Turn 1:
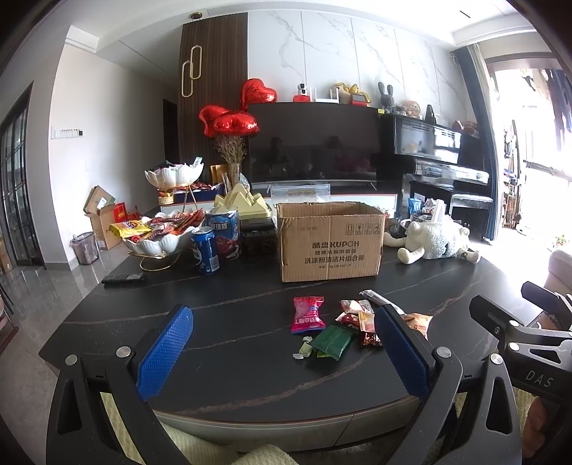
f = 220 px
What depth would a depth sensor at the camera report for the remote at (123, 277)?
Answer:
0.491 metres, roughly.
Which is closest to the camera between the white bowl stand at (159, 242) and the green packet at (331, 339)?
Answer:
The green packet sits closer.
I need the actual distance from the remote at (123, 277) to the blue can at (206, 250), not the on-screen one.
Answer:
Roughly 0.272 metres.
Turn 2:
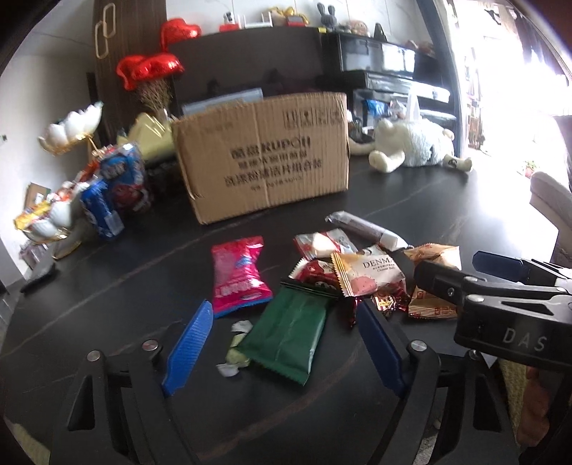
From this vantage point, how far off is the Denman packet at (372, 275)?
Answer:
The Denman packet at (372, 275) sits about 0.168 metres away.
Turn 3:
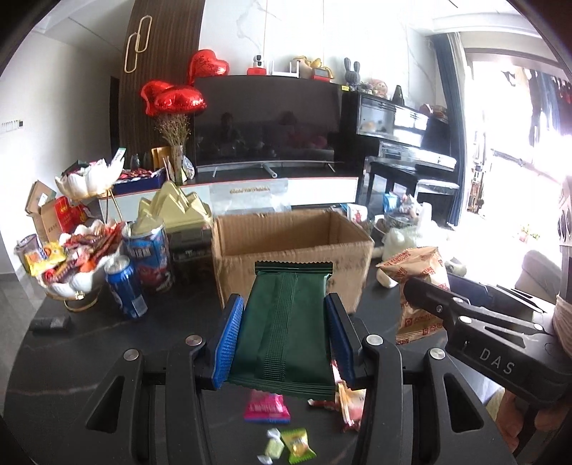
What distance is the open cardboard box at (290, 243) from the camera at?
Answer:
It's 0.439 metres away.
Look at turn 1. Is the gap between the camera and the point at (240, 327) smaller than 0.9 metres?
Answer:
Yes
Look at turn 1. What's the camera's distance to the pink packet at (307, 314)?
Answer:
Its depth is about 0.361 metres.
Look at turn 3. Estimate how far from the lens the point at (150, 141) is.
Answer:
Its depth is about 1.360 metres.
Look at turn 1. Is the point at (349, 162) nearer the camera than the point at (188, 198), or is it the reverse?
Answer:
The point at (188, 198) is closer.
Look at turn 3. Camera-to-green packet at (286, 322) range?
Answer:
I'd estimate 0.109 metres.
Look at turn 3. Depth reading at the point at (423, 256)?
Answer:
The point at (423, 256) sits about 0.158 metres away.
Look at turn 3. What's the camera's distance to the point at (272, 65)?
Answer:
Looks like 1.324 metres.
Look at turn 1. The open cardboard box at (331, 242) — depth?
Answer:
The depth is 0.448 metres.
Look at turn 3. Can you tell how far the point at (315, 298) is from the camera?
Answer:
0.123 metres or so.
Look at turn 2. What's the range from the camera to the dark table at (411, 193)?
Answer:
Around 0.320 metres.
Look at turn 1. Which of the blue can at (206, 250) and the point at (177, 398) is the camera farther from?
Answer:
The blue can at (206, 250), by depth.
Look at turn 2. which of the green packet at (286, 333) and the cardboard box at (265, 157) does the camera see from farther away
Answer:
That's the cardboard box.
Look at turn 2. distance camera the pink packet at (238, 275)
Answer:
Depth: 0.192 metres.
